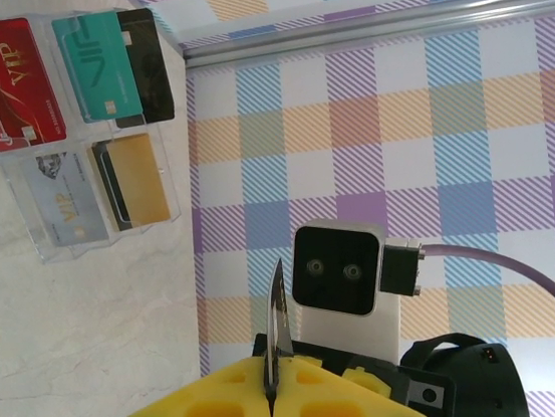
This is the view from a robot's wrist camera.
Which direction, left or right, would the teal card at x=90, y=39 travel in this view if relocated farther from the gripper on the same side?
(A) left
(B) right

A

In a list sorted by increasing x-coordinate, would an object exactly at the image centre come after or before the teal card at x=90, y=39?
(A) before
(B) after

B

